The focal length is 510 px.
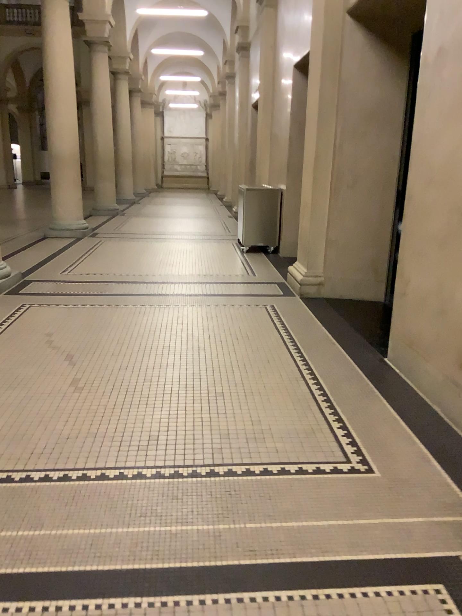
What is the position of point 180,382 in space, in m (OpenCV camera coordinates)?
(-0.31, 0.50, 3.13)

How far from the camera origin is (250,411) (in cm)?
280

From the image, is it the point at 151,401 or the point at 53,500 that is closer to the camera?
the point at 53,500

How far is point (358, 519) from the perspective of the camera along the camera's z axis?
1948 mm

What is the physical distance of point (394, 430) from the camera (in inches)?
103

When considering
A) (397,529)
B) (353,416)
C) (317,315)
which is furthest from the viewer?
(317,315)

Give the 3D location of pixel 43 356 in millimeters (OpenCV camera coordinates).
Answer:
(-1296, 381, 3529)

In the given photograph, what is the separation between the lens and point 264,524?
6.29ft

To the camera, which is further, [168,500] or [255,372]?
[255,372]

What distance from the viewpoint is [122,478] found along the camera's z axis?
217cm

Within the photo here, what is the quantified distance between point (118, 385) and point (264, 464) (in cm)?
117

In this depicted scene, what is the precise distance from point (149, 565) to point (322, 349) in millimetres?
2340

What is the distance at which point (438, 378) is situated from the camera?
9.37 ft

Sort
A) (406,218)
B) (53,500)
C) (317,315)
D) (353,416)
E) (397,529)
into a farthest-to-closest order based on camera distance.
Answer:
(317,315), (406,218), (353,416), (53,500), (397,529)

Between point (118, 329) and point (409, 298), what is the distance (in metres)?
2.23

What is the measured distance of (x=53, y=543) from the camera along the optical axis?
1.80m

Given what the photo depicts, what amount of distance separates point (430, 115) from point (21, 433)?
2.84 m

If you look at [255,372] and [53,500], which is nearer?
[53,500]

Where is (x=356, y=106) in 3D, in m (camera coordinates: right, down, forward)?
(1.20, -1.86, 4.85)

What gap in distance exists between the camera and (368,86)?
15.8 feet

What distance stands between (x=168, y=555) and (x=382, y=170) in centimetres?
423

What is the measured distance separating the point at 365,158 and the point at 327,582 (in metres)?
4.14

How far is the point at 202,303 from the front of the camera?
16.1 feet
